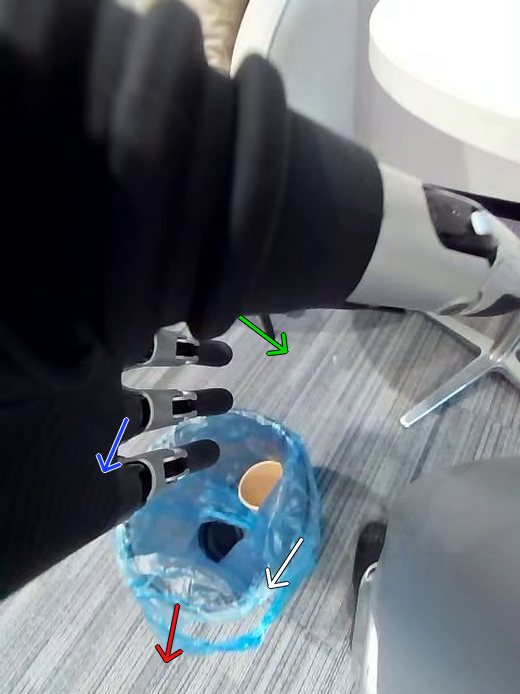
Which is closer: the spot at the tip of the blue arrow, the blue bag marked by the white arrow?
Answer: the spot at the tip of the blue arrow
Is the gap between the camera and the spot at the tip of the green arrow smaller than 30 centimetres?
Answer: no
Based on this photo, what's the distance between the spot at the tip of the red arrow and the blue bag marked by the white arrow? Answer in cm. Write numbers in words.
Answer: thirty centimetres
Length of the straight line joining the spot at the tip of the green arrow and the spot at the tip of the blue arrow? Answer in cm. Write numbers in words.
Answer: sixty-five centimetres
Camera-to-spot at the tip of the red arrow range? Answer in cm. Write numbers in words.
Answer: forty-seven centimetres
